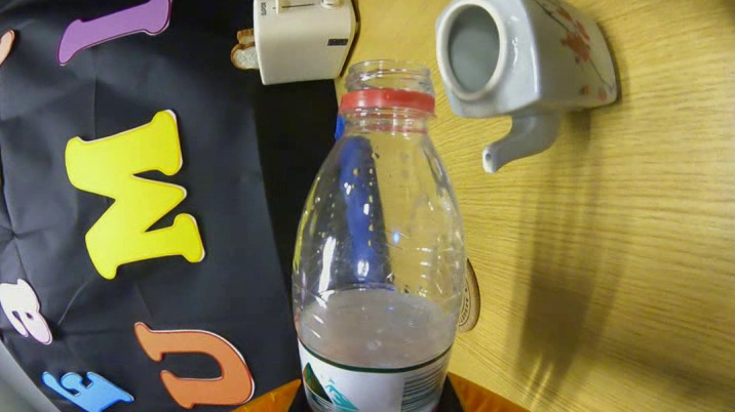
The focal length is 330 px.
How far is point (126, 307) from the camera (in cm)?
60.5
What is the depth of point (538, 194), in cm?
17.3
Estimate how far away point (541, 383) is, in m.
0.184
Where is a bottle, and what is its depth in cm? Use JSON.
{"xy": [378, 281], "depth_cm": 9.3}
